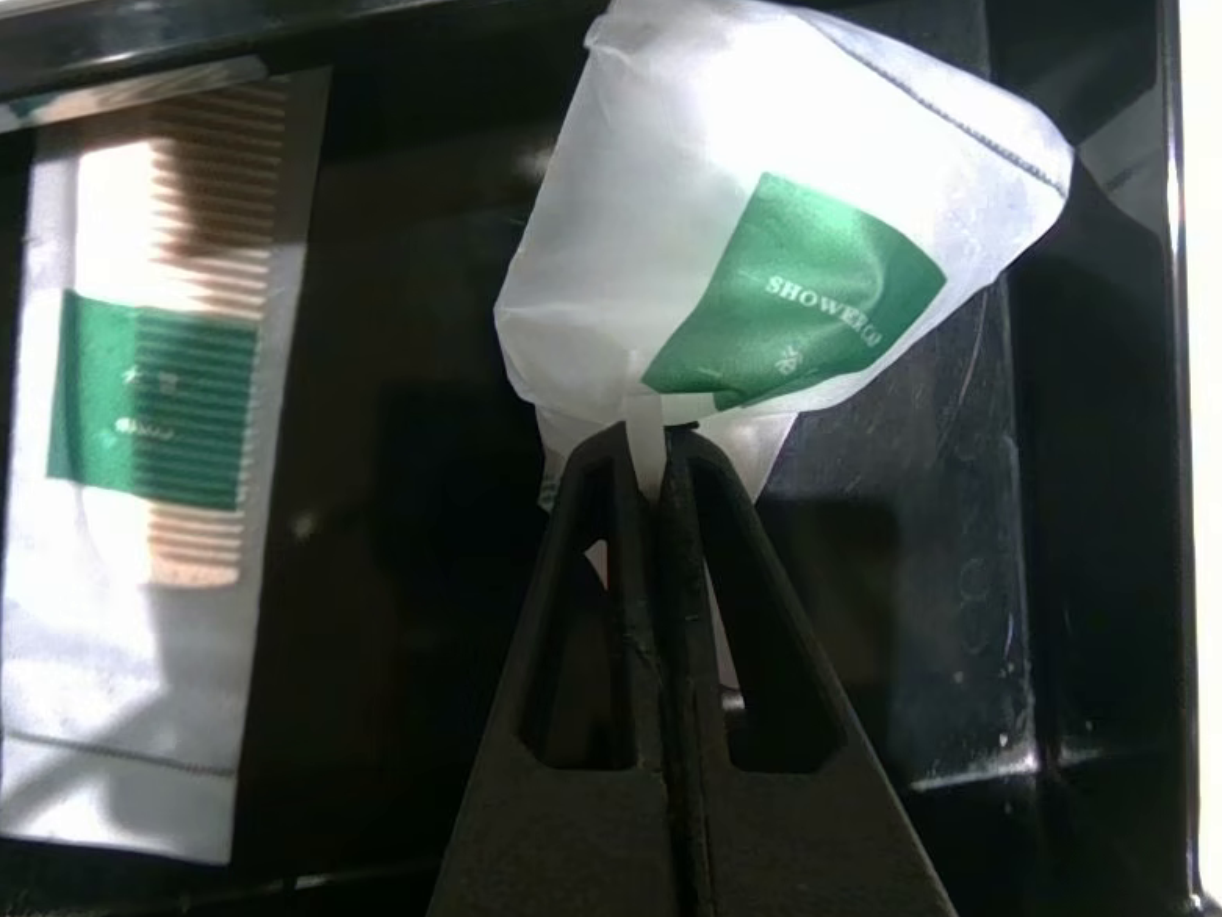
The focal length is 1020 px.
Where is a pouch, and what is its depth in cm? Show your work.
Location: (772, 268)
Edges: (715, 440), (857, 29)
Size in pixels = sqrt((857 - 715)^2 + (440 - 29)^2) = 435 px
Physical size: about 4.7 cm
Depth = focal length * physical size / size in pixels = 1020 * 4.7 / 435 = 11.0 cm
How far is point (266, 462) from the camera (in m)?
0.15
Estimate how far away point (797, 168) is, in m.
0.11
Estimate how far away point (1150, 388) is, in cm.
12.3
